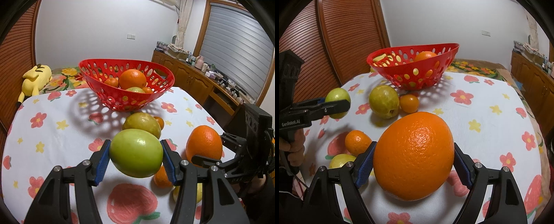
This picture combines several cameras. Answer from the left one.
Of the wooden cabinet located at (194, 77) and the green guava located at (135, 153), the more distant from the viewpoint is the wooden cabinet.
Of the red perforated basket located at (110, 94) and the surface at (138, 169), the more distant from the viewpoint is the red perforated basket located at (110, 94).
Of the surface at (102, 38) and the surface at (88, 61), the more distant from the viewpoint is the surface at (102, 38).
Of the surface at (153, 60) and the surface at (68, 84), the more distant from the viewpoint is the surface at (153, 60).
